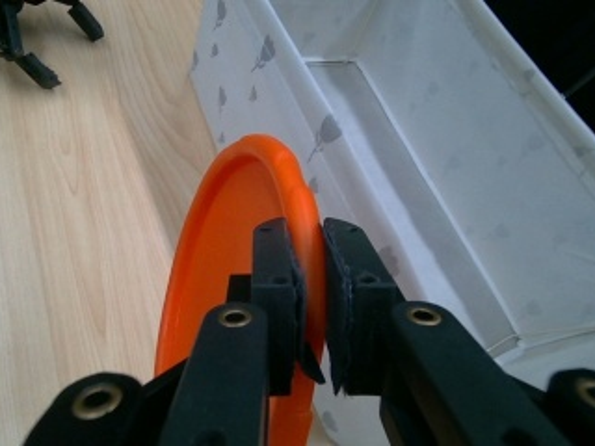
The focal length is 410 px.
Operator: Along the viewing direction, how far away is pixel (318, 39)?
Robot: About 55.8 cm.
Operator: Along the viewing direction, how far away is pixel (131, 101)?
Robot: About 45.5 cm.
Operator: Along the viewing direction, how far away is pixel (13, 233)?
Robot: About 34.5 cm.
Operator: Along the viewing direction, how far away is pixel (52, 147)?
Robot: About 39.6 cm.
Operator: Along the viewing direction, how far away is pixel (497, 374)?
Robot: About 5.8 cm.
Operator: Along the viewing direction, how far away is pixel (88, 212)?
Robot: About 37.8 cm.
